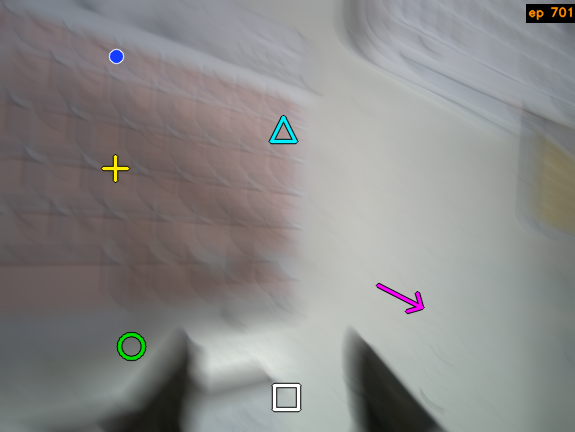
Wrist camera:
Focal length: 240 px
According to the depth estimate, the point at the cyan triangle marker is 12.7 cm from the camera.
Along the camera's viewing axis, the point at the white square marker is 13.6 cm out.
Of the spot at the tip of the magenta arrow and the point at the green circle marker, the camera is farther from the spot at the tip of the magenta arrow.
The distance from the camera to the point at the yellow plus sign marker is 8.9 cm.
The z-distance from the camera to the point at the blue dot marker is 8.8 cm.
